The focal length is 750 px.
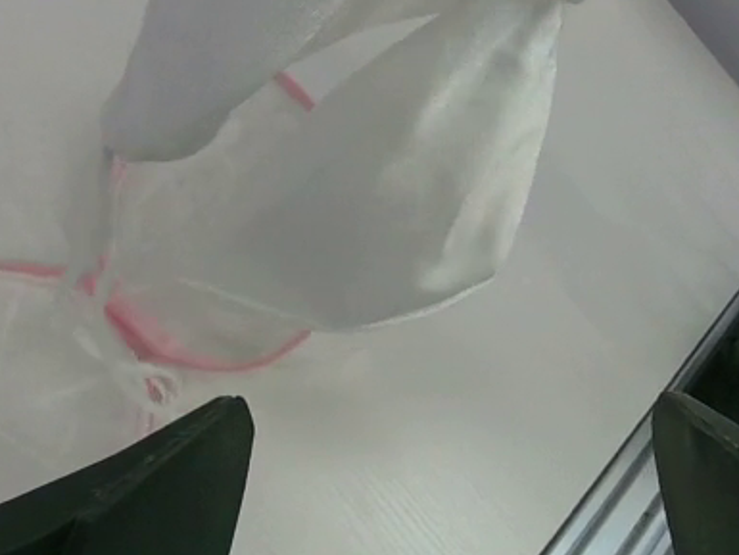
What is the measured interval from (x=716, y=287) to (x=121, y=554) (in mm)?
633

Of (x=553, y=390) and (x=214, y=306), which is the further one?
(x=553, y=390)

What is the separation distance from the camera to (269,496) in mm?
440

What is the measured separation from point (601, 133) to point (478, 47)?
50.7 cm

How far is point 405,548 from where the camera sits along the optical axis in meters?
0.46

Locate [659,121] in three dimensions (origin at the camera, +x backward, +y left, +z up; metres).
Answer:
(-0.679, -0.269, 0.144)

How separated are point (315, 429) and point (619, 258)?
11.66 inches

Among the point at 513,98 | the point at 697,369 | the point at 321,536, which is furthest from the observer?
the point at 697,369

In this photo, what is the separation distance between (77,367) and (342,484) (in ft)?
0.55

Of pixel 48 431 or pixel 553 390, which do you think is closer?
pixel 48 431

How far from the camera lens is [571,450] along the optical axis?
0.52m

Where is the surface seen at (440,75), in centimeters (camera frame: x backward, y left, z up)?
(-17.8, -1.7, 4.7)

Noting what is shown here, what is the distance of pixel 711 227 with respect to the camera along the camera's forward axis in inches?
25.87

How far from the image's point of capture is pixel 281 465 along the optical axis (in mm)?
449

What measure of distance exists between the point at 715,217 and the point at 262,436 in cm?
45.9

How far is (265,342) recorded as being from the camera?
0.47 metres

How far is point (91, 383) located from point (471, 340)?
0.25 metres

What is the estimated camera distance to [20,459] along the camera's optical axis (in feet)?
1.33

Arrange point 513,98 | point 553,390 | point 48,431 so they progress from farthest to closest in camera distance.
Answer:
point 553,390, point 48,431, point 513,98

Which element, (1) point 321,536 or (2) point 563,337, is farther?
(2) point 563,337

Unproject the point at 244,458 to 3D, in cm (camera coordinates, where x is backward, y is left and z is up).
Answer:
(-14.6, 2.4, -3.5)

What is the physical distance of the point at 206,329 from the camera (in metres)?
0.46

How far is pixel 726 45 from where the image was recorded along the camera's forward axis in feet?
2.55
